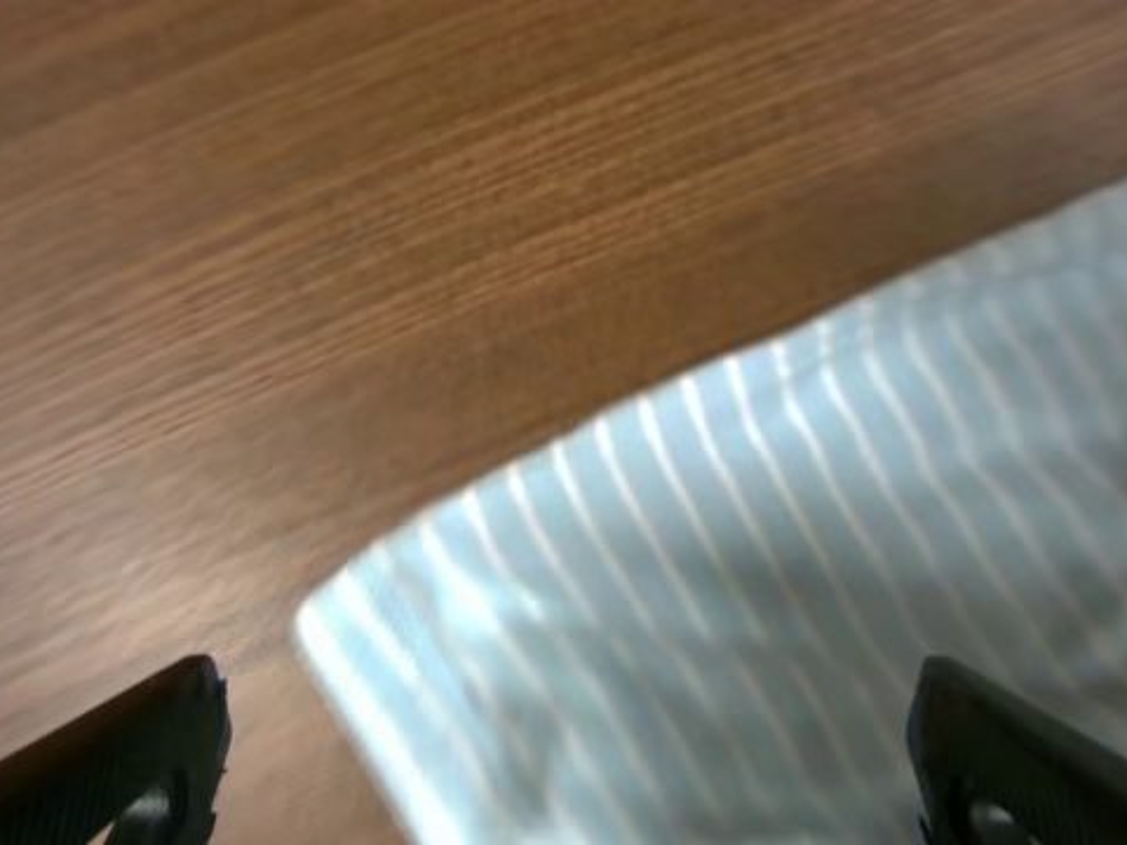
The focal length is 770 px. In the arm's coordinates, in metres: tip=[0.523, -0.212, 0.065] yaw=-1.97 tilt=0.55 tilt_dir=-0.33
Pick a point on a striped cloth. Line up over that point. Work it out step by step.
Striped cloth: at (987, 477)
Where the gripper would land: (582, 608)
Offset right in the image ≈ 0.091 m
Offset up in the image ≈ 0.030 m
Image right, in the arm's axes = (cos(yaw), sin(yaw)) = (cos(-1.97), sin(-1.97)) = (-0.389, -0.921)
Image up, in the arm's axes = (-sin(yaw), cos(yaw)) = (0.921, -0.389)
Move = offset right × image right + offset up × image up = 0.091 × (-0.389, -0.921) + 0.030 × (0.921, -0.389) = (-0.008, -0.095) m
Target = tip + move = (0.523, -0.212) + (-0.008, -0.095) = (0.515, -0.307) m
Length of the move = √((-0.008)² + (-0.095)²) = 0.095 m
Lined up to begin with (within 0.02 m)? 0.095 ≥ 0.02, so no
